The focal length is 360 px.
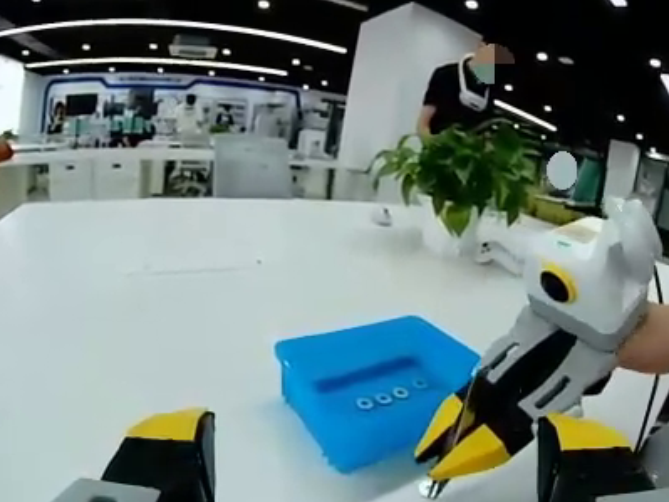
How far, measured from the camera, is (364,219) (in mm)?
1056

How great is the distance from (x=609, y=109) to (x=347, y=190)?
4.088m

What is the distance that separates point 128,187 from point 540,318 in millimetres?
2604

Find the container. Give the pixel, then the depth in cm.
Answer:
[369, 388], 32.4 cm

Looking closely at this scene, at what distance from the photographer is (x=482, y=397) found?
7.65 inches

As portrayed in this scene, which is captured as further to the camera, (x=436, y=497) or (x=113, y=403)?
(x=113, y=403)

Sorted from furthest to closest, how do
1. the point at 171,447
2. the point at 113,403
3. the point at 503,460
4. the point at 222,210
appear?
the point at 222,210, the point at 113,403, the point at 503,460, the point at 171,447

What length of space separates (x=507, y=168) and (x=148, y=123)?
5.149 metres

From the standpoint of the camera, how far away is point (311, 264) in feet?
2.105

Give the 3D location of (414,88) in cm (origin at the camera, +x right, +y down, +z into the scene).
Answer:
(70.5, -149.4, 293.8)

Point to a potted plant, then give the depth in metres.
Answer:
(470,168), 0.659 metres

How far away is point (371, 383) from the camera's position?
0.331 meters

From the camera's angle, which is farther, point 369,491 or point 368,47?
point 368,47

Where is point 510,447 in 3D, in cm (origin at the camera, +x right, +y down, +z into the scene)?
(9.6, 11.3, 16.0)

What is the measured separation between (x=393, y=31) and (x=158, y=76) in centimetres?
352.3

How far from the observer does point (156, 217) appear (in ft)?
2.625

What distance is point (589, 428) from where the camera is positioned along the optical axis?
0.080 m

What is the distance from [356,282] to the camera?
0.587 metres

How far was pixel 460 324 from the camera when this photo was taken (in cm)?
47.4
